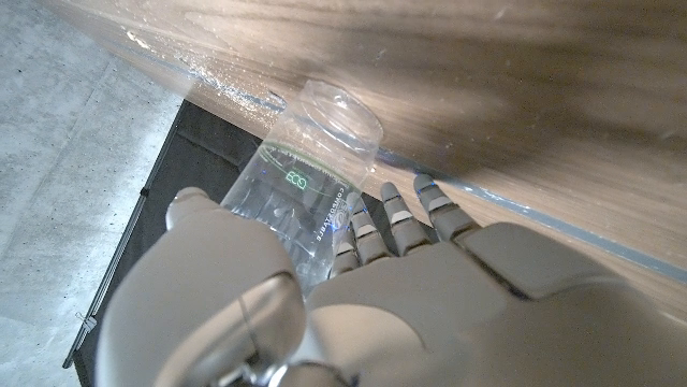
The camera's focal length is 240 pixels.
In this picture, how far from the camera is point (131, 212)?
~87.7cm.
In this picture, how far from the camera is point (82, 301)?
~86.6cm.
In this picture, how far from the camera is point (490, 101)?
~8.3cm.
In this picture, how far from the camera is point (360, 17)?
~8.0cm.
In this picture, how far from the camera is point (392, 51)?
~8.6cm.
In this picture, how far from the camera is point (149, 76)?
~69.6cm.
